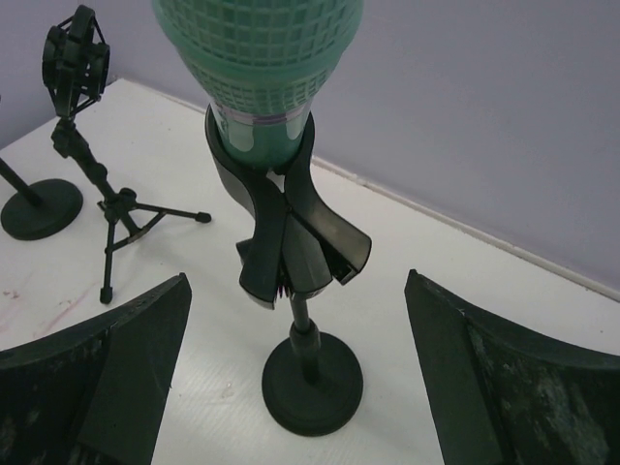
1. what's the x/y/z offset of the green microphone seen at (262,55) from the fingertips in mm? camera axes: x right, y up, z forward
-5, 59, -66
